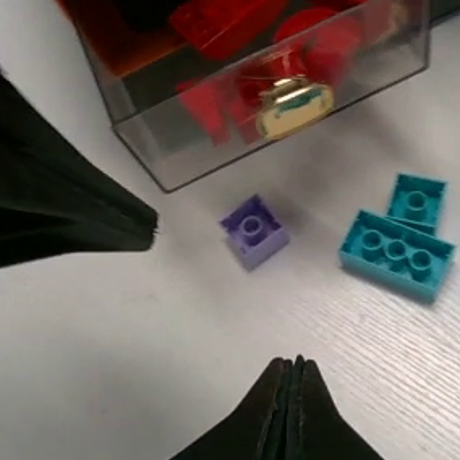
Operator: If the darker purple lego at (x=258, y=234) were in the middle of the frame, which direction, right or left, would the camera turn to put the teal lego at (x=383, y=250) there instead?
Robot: right
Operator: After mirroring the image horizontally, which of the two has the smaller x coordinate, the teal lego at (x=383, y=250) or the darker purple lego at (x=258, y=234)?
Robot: the teal lego
